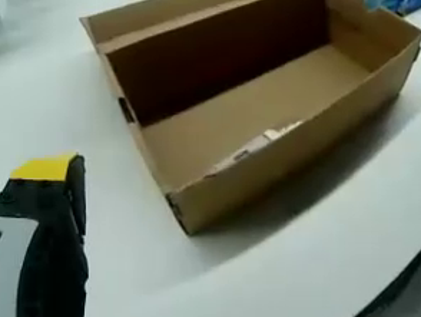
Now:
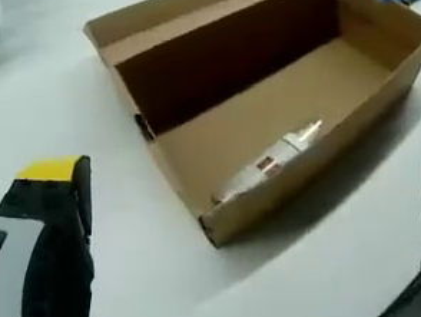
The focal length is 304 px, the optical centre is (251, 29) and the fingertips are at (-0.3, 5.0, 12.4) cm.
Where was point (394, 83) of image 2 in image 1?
[376, 85]
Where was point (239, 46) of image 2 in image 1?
[228, 45]
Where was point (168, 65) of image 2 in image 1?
[158, 59]
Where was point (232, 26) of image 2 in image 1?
[221, 26]
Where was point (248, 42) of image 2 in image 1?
[236, 42]
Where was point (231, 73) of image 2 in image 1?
[219, 73]
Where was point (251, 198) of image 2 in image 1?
[222, 186]
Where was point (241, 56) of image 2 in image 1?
[229, 55]
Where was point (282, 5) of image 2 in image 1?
[272, 9]
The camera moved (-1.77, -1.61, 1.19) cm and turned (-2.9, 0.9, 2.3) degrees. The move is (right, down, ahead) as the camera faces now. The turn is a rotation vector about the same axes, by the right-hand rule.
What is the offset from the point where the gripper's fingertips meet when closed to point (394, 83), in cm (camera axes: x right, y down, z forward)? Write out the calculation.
Same point in image 1: (376, 85)
Lens distortion: too large to triangulate
Depth by eye ≈ 25.2 cm
Right of the camera ≈ 13.0 cm
Down from the camera ≈ 5.0 cm
Offset = (right, down, depth) - fingertips = (13.0, 5.0, 25.2) - (-0.3, 5.0, 12.4) = (13.3, 0.0, 12.8) cm
Is that point where the fingertips would close? no
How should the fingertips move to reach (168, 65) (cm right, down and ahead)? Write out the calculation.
Same point in image 1: (158, 59)
Lens distortion: small
With the camera's turn undone = (158, 59) rotated by (2.9, -0.9, -2.3) degrees = (154, 47)
Disparity in y = 47 - 65 = -18 px
Pixels from centre = 47 - 29 = 18 px
Depth = (focal length · move down - pixels from centre · move ahead) / disparity = (304 · (-1.61) - 18 · 1.19) / (-18) = (-489.44 - 21.42) / (-18) = -510.86 / (-18) = 28.4 cm
Right of the camera ≈ -8.0 cm
Down from the camera ≈ 3.5 cm
Offset = (right, down, depth) - fingertips = (-8.0, 3.5, 28.4) - (-0.3, 5.0, 12.4) = (-7.7, -1.5, 16.0) cm
Is that point where the fingertips would close? no
